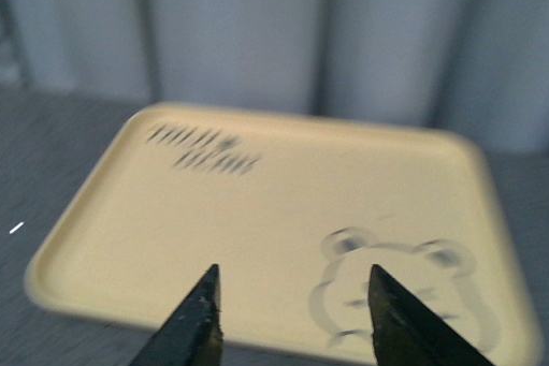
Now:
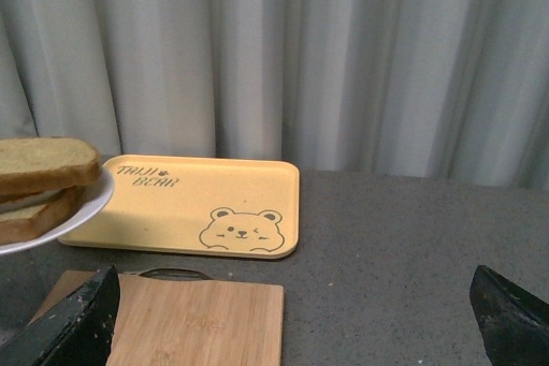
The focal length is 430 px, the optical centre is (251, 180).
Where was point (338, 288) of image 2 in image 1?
out of view
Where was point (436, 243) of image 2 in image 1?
out of view
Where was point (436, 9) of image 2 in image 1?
out of view
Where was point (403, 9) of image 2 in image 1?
out of view
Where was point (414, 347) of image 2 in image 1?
out of view
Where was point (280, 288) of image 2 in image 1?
out of view
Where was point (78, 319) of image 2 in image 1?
on the gripper
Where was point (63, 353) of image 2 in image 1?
on the gripper
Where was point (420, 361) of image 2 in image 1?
out of view
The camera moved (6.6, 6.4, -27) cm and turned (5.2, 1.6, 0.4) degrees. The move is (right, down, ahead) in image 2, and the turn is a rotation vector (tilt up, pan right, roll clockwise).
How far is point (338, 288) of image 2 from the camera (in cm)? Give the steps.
In image 1: out of view, so can't triangulate
Estimated depth ≈ 47.1 cm
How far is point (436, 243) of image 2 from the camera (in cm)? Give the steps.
In image 1: out of view, so can't triangulate
Estimated depth ≈ 54.2 cm
